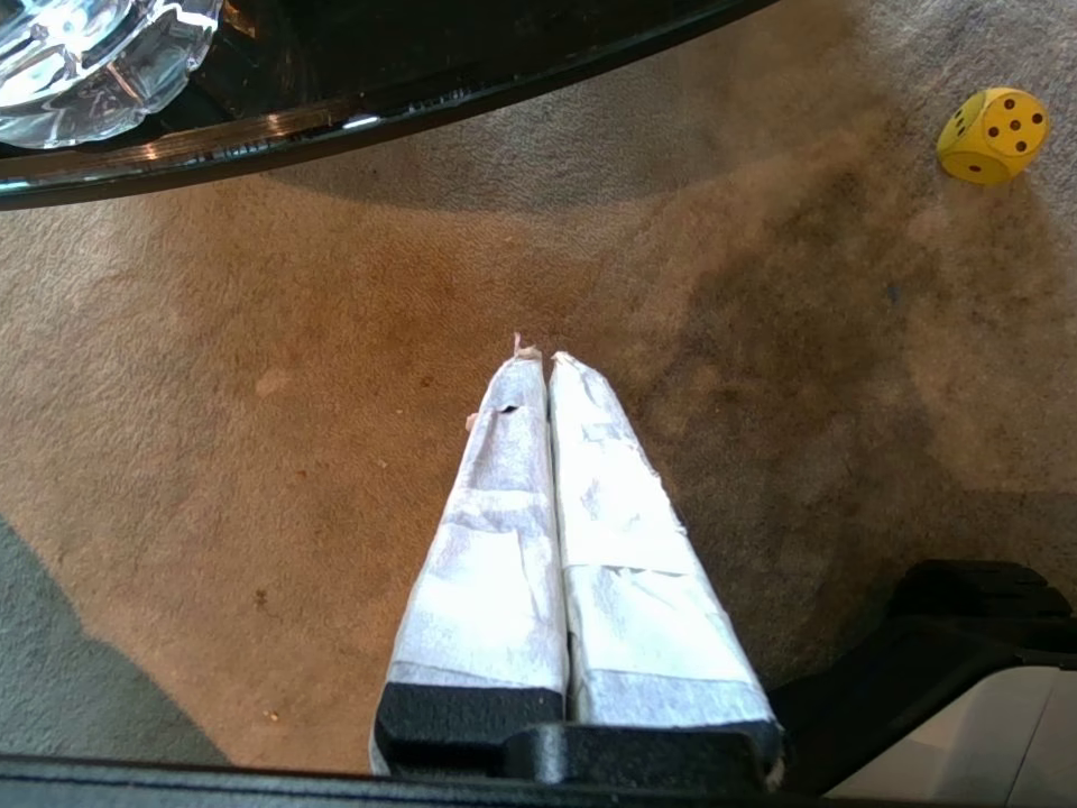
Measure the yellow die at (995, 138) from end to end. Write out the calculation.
True size ~ 6.5 cm
Edge pixels: (962, 105), (1025, 168)
Size in pixels = sqrt((1025 - 962)**2 + (168 - 105)**2) = 89 px
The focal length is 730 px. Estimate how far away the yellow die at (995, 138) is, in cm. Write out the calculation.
Distance from the camera = focal length * true size / size in pixels = 730 * 6.5 / 89 = 53.3 cm
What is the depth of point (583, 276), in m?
0.59
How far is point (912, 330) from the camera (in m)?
0.58
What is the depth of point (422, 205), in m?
0.59
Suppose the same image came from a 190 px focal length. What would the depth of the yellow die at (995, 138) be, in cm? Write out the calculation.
Distance from the camera = focal length * true size / size in pixels = 190 * 6.5 / 89 = 13.9 cm
